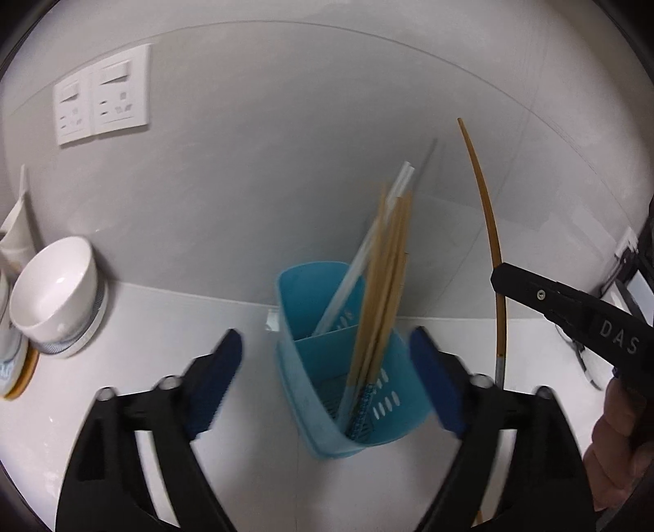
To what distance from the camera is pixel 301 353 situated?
0.622 feet

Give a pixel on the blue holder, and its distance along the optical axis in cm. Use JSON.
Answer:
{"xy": [302, 368], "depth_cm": 15.3}

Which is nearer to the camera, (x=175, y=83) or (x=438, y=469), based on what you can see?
(x=175, y=83)

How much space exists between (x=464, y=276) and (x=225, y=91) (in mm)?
358

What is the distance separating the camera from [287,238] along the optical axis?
271 millimetres

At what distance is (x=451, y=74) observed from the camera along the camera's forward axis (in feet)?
0.495

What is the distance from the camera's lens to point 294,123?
0.190 m

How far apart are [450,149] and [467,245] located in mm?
129

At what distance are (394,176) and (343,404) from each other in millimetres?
213

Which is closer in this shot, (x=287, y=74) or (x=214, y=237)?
(x=287, y=74)

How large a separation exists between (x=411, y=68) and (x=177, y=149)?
226mm

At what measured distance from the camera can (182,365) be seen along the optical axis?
9.96 inches

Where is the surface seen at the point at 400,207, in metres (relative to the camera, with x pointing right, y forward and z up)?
(0.060, 0.189, 0.049)

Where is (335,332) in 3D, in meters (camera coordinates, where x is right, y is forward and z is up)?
(0.008, 0.186, -0.048)

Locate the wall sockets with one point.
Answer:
(102, 98)

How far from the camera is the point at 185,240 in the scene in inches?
10.56

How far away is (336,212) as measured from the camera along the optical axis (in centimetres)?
25.1

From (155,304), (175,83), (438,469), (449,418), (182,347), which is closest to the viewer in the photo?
(449,418)

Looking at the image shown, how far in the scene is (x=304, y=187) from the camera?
23.2cm
